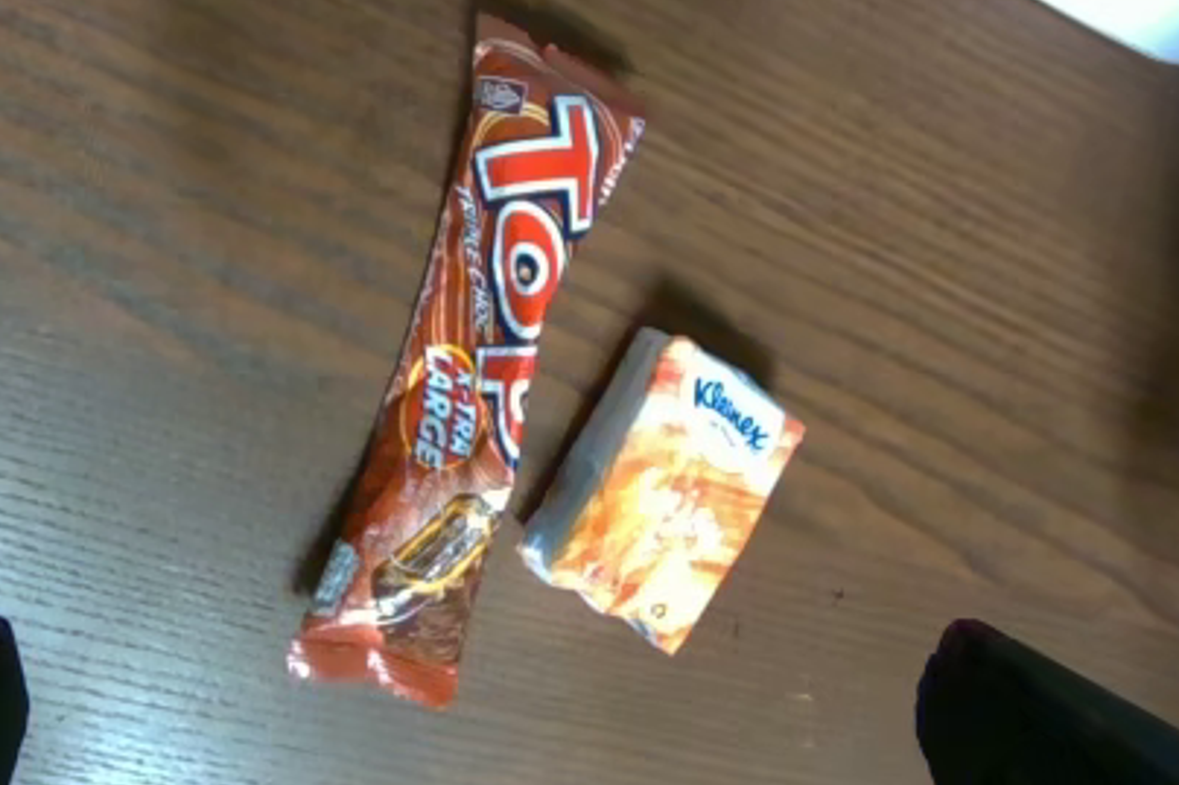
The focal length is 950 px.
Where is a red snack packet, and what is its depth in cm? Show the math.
Position in the image: (553, 132)
Edges: (378, 682), (566, 56)
Apparent size = √((566 - 378)² + (682 - 56)²) = 654 px
True size ≈ 16.9 cm
Distance from the camera = focal length × true size / apparent size = 950 × 16.9 / 654 = 24.5 cm
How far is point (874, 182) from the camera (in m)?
0.292
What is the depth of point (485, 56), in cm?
22.9
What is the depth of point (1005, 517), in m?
0.326
